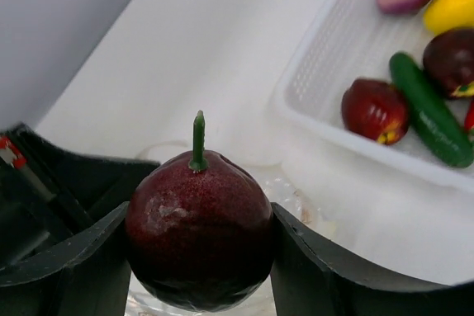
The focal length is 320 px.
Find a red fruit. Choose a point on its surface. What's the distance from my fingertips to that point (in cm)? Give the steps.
Where the fingertips would meet: pixel (201, 209), depth ≈ 14.9 cm
Red fruit: pixel (376, 113), depth ≈ 37.3 cm
Forward = object depth - fingertip depth = 37.3 - 14.9 = 22.4 cm
Right of the fingertips ≈ 19.7 cm
Down from the fingertips ≈ -8.0 cm
Straight-line distance = sqrt(forward^2 + right^2 + down^2) = sqrt(22.4^2 + 19.7^2 + (-8.0)^2) = 30.9 cm
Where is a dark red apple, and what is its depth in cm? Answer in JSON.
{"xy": [199, 230], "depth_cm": 10.5}
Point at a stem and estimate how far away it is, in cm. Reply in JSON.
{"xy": [197, 164], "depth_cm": 11.2}
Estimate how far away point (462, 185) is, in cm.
29.7
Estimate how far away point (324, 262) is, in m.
0.083
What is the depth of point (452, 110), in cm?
39.6
